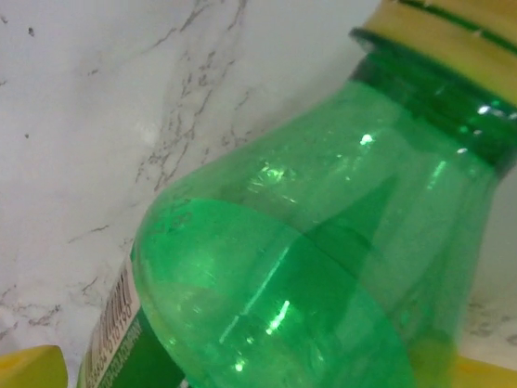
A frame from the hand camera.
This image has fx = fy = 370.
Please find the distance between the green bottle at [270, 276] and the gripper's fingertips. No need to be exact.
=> I estimate 3 cm.
